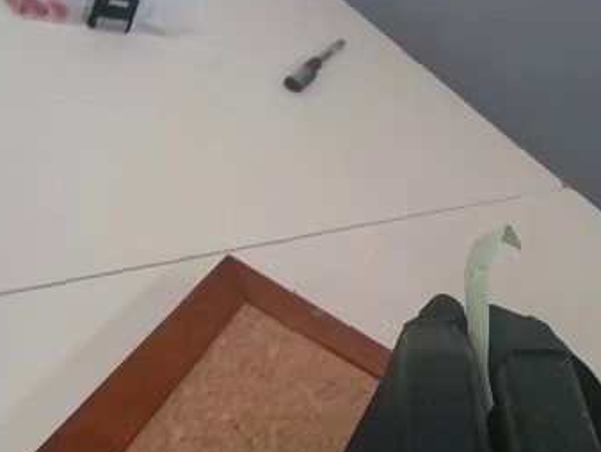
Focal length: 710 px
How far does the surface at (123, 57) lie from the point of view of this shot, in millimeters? About 428 millimeters from the camera.
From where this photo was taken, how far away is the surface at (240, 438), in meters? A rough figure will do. It's 0.22 meters away.
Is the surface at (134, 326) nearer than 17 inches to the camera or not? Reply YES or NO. YES
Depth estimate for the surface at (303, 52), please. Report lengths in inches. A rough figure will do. Estimated at 23 inches.
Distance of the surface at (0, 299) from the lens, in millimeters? Estimated at 243 millimeters.
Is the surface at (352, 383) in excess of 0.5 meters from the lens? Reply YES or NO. NO
